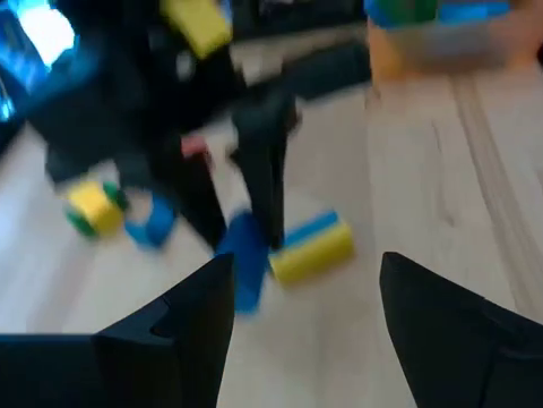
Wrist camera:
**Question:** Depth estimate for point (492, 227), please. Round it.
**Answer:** 30cm

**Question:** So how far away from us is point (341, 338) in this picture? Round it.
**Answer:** 28cm

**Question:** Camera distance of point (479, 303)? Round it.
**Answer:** 7cm

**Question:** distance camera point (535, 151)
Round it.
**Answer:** 34cm

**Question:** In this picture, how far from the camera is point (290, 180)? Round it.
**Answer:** 38cm

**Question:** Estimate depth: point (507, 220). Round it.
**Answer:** 31cm

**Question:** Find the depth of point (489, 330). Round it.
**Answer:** 6cm

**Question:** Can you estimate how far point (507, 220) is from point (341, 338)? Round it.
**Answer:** 17cm

